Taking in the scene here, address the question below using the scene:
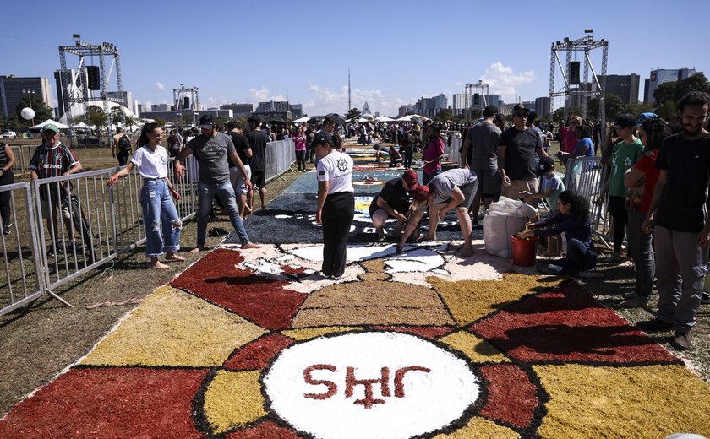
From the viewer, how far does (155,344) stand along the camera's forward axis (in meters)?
4.21

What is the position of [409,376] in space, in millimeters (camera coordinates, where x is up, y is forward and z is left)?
(-1119, 3648, -387)

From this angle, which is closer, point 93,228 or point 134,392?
point 134,392

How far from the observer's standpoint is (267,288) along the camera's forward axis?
18.9 feet

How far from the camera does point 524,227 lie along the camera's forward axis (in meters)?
7.06

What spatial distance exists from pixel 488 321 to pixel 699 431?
6.38ft

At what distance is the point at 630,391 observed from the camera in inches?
134

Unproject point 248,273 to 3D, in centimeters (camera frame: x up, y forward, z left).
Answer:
(-67, 633, 131)

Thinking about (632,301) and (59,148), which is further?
(59,148)

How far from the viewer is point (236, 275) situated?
20.5 ft

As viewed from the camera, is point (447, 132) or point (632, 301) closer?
point (632, 301)

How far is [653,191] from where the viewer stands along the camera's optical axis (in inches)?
178

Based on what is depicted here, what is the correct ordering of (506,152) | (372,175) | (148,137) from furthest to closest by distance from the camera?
(372,175) > (506,152) > (148,137)

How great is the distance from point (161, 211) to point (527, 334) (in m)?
4.74

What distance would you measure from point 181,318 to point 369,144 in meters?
36.1

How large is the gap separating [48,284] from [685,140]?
6.08 m

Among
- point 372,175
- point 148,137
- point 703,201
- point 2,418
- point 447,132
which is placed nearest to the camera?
point 2,418

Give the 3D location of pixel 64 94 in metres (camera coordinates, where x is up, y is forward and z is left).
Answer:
(11.16, 46.00, 25.98)

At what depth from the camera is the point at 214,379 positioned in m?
3.62

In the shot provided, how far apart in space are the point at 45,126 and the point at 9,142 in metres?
54.2

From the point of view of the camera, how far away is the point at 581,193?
845 centimetres

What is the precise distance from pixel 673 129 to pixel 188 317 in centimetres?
504

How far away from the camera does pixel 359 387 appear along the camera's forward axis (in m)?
3.52
